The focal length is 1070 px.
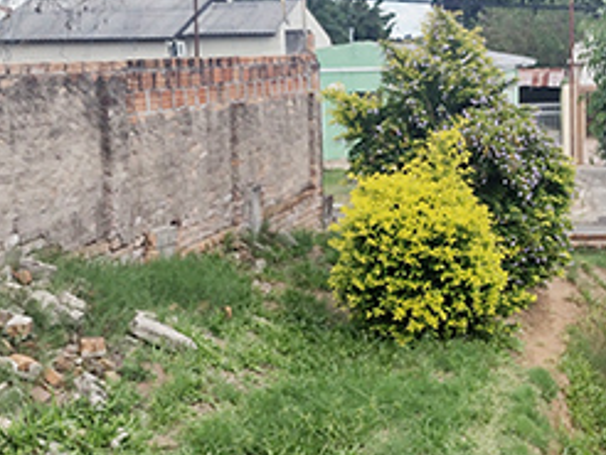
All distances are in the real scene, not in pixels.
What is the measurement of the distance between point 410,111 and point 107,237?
2567 millimetres

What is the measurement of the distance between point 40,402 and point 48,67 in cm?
308

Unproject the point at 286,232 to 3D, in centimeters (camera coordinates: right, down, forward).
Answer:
(-14, 5, 1030)

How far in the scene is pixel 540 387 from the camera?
6732 millimetres

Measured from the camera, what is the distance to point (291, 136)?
11287 mm

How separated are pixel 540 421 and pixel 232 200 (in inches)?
174

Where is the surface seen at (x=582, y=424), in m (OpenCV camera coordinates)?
(1.77, 1.26, 6.63)

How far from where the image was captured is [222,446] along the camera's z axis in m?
4.93

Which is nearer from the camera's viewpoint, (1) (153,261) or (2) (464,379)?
(2) (464,379)

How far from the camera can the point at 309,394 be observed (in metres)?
5.68

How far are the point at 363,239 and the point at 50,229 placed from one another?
2095mm

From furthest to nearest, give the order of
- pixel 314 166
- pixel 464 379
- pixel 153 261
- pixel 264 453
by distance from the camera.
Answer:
pixel 314 166
pixel 153 261
pixel 464 379
pixel 264 453

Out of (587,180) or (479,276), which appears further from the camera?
(587,180)

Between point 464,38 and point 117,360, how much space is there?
13.8 ft

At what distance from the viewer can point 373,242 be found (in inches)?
282

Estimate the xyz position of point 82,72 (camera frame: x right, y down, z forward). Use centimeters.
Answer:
(-151, -108, 775)

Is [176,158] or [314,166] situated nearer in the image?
[176,158]

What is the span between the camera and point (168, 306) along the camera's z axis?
272 inches

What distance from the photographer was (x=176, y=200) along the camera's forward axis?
884 centimetres

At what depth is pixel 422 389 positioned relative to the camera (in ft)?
19.7

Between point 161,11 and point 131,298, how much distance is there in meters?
20.0

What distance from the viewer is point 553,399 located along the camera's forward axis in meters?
6.76

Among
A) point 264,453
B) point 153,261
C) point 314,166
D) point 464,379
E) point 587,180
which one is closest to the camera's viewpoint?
point 264,453
